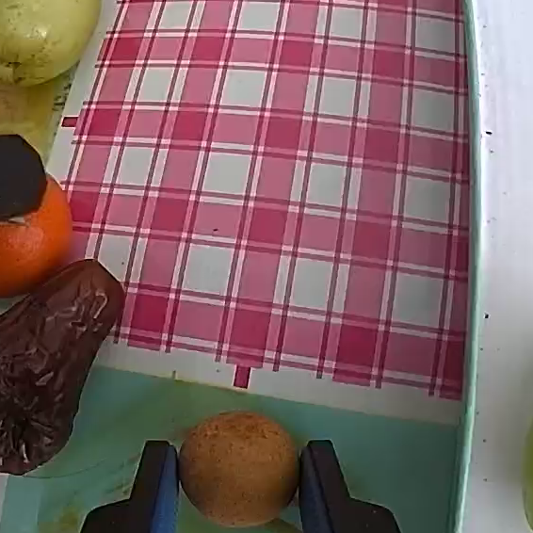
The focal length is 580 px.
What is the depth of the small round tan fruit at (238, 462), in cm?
12.1
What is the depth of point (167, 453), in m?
0.112
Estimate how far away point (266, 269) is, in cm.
14.3
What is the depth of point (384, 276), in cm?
13.7
